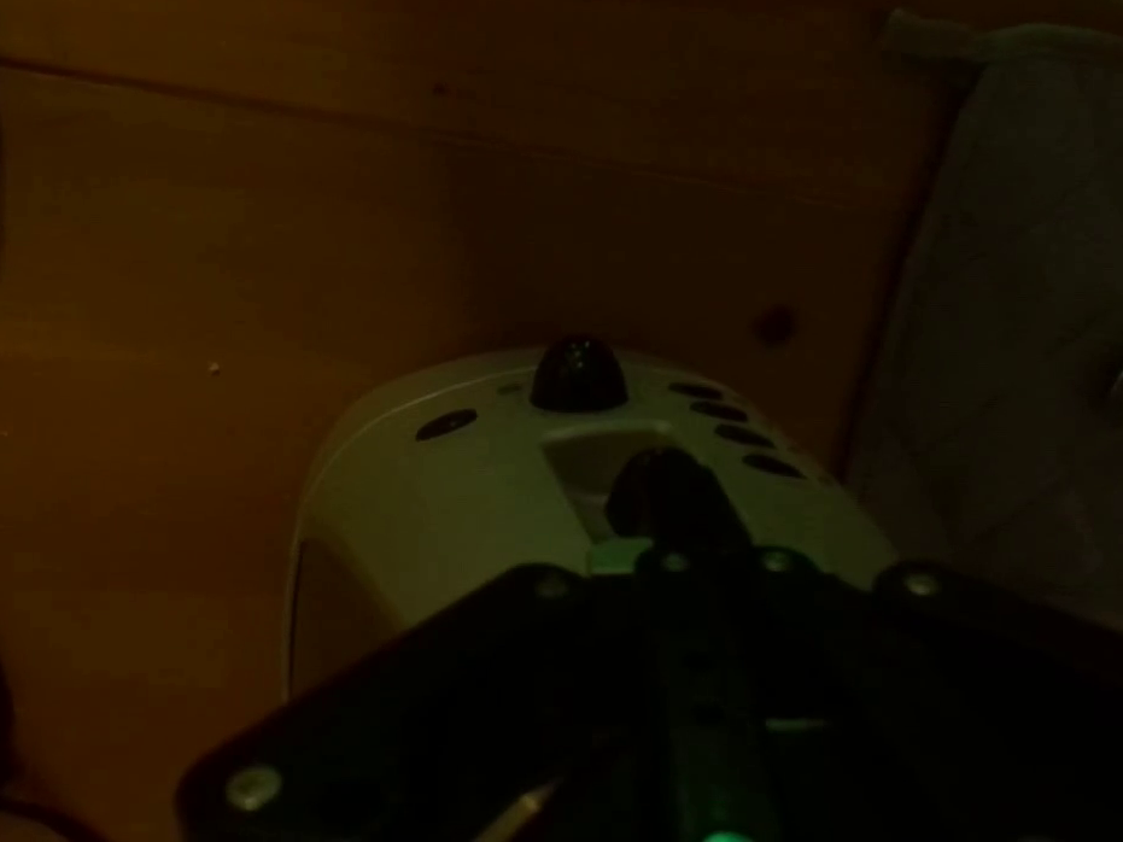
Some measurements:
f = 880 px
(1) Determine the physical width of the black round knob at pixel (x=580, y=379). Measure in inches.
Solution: 0.9
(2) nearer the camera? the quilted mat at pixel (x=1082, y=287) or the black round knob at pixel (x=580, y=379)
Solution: black round knob
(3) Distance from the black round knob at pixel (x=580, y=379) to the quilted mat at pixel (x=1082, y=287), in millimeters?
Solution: 218
